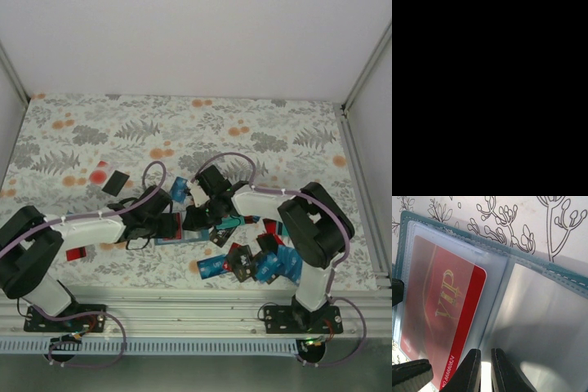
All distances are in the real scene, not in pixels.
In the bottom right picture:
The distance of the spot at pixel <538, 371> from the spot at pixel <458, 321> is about 4.6 cm.
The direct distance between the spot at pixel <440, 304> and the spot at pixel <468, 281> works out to 2.5 cm.
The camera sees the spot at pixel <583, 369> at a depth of 7.3 cm.
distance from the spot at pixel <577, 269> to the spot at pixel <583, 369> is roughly 4.1 cm
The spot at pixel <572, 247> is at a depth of 7.1 cm.
